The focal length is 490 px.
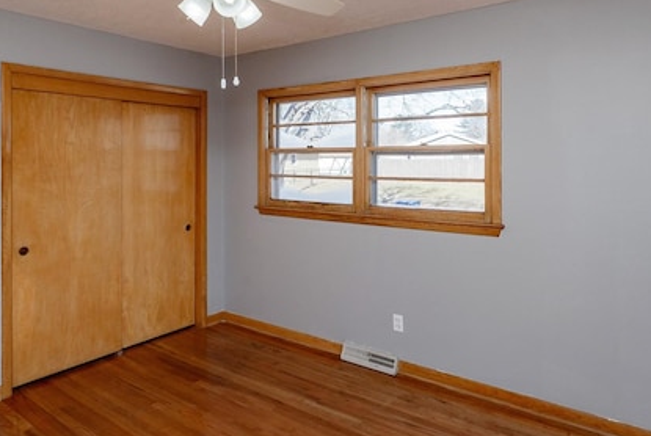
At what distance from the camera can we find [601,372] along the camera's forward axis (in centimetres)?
287

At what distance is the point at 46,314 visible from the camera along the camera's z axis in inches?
132

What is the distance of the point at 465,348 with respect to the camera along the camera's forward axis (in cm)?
333

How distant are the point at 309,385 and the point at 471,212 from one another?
5.11ft

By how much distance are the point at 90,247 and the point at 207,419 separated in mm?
1573

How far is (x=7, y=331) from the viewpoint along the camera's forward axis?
3.10m

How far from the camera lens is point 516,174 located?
10.0 ft

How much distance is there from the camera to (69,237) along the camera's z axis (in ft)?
11.3

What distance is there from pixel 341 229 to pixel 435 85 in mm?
1252

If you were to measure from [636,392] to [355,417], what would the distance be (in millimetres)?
1500

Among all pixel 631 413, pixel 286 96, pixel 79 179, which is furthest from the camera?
pixel 286 96

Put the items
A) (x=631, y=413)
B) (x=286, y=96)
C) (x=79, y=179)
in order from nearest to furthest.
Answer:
(x=631, y=413)
(x=79, y=179)
(x=286, y=96)

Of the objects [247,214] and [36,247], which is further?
[247,214]

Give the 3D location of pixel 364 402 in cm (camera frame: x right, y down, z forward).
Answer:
(23, 113, 316)

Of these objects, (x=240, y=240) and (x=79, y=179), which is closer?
(x=79, y=179)

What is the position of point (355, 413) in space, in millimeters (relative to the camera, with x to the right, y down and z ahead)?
(169, 1146, 3025)

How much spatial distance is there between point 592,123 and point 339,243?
6.08 feet

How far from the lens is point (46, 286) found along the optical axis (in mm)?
3340

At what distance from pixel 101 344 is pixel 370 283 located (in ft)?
6.81

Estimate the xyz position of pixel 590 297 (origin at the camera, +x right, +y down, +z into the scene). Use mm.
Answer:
(1464, 431, 2873)

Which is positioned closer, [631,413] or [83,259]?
[631,413]

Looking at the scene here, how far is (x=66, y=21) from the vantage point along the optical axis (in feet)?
10.4

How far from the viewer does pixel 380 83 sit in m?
3.51
